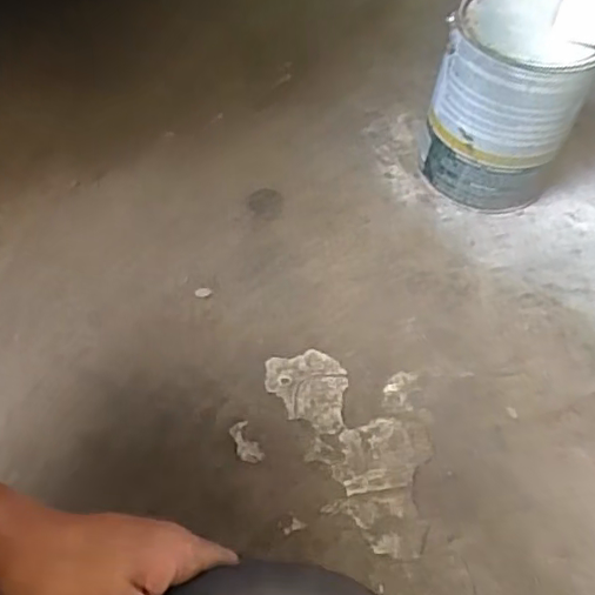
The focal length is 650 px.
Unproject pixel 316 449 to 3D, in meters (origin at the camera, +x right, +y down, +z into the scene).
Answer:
(0.018, 0.140, 0.611)

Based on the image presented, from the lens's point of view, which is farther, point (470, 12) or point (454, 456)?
point (470, 12)

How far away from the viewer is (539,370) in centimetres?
67.6

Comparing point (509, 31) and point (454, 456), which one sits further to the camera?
point (509, 31)

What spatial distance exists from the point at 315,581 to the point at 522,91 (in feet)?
1.840

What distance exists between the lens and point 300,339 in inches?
27.12

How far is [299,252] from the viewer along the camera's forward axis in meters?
0.766

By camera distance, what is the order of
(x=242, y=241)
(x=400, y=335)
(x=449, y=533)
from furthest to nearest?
(x=242, y=241) > (x=400, y=335) > (x=449, y=533)

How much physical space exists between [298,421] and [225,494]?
9.5 centimetres

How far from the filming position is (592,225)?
2.639 ft

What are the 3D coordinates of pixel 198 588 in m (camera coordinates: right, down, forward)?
(-0.046, 0.133, 0.304)

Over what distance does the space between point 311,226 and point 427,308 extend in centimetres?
17.4

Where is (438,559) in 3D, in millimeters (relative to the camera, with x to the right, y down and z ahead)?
(118, 220, 566)

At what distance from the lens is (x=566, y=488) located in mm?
611

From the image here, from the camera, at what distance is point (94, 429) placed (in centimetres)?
61.4

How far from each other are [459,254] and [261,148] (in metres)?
0.288

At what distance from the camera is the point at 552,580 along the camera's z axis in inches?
22.19

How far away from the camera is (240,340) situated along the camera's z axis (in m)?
0.683

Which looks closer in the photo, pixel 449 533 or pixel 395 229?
pixel 449 533

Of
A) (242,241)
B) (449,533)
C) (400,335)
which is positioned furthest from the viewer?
(242,241)

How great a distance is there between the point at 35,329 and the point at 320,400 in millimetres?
302

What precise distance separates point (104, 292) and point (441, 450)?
15.25 inches

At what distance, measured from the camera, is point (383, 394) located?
649 millimetres
